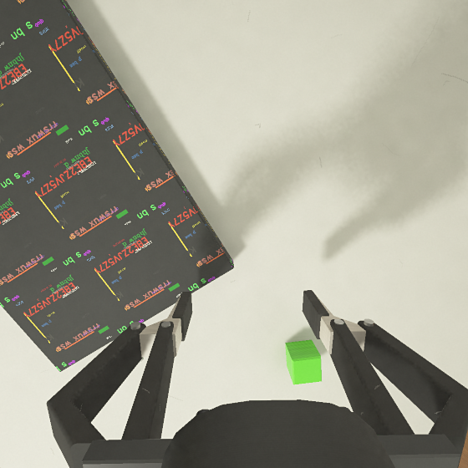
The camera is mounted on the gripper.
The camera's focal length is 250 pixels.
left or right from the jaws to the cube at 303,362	Right
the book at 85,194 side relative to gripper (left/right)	Left
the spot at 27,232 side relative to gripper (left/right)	Left
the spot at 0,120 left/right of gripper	Left
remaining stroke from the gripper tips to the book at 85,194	1.6 centimetres
